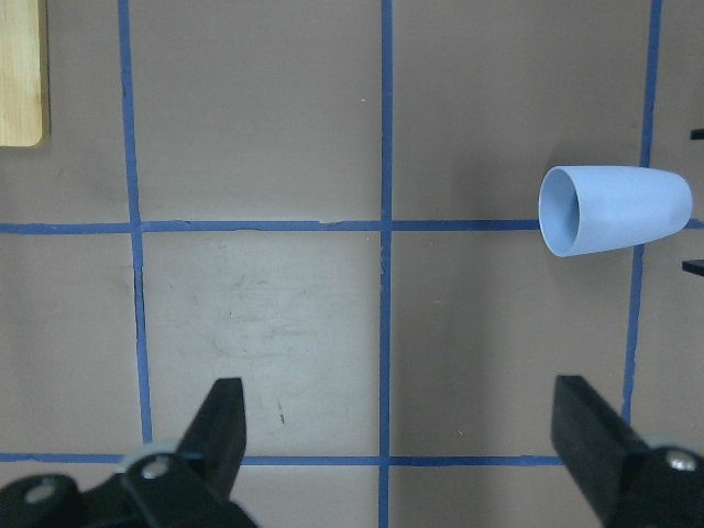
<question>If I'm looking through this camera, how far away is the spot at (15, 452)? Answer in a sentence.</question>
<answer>The spot at (15, 452) sits about 20.7 inches away.</answer>
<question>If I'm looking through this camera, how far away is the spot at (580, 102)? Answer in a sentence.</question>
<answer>The spot at (580, 102) sits about 18.5 inches away.</answer>
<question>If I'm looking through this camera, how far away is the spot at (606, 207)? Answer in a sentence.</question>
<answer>The spot at (606, 207) sits about 16.2 inches away.</answer>
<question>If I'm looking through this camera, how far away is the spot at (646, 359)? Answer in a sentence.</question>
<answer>The spot at (646, 359) sits about 19.8 inches away.</answer>
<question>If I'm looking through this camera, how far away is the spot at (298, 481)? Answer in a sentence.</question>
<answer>The spot at (298, 481) sits about 20.7 inches away.</answer>
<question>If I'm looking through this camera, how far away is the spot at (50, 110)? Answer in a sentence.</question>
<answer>The spot at (50, 110) sits about 18.8 inches away.</answer>
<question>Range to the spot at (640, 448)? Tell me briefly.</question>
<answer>4.2 inches from the camera.</answer>
